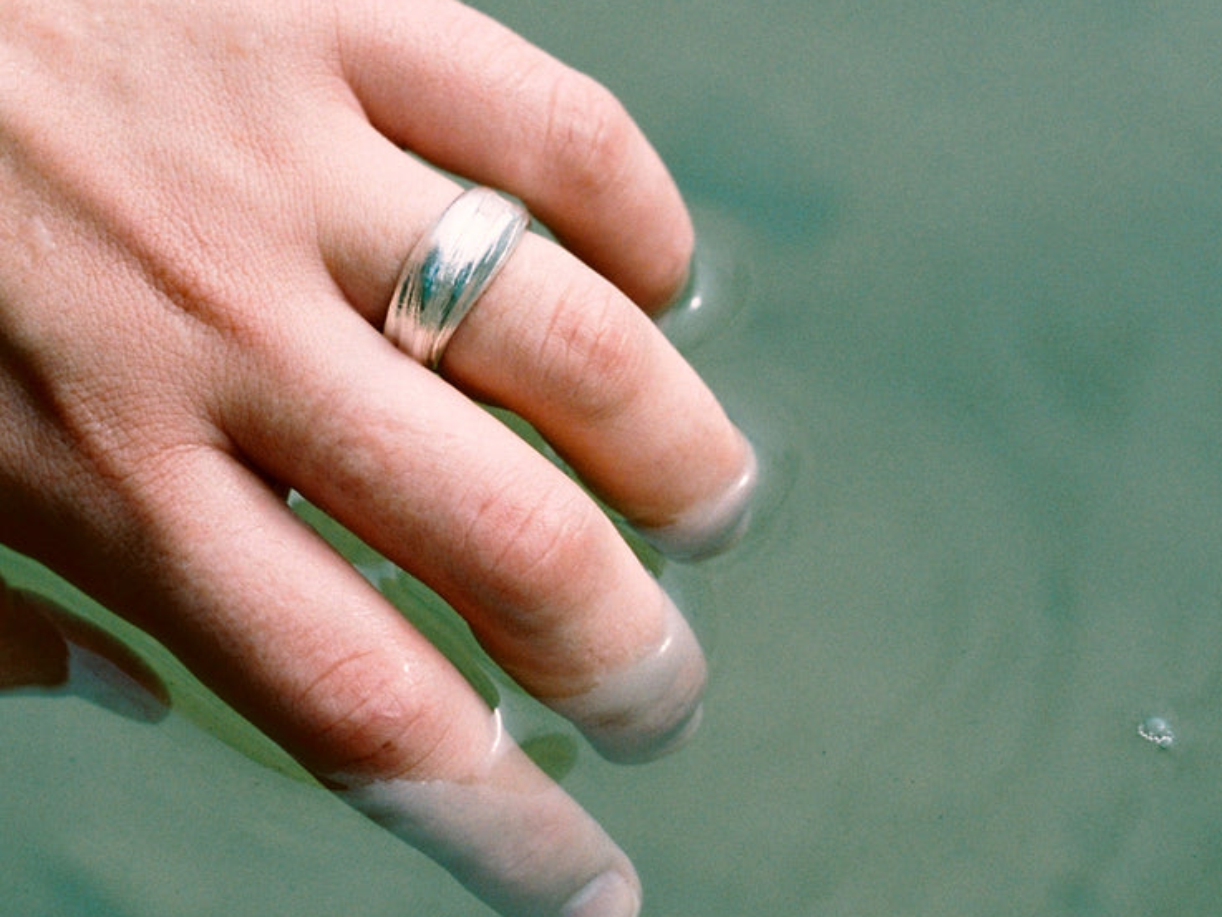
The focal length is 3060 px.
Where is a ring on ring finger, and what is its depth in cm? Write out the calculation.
Pixel: (451, 272)
Opposite edges: (403, 350), (503, 193)
Size in pixels = sqrt((503 - 403)^2 + (350 - 193)^2) = 186 px
Physical size ≈ 1.9 cm
Depth = focal length * physical size / size in pixels = 3060 * 1.9 / 186 = 31.3 cm
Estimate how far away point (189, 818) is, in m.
0.348
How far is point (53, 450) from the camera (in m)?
0.308
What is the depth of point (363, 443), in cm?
30.5
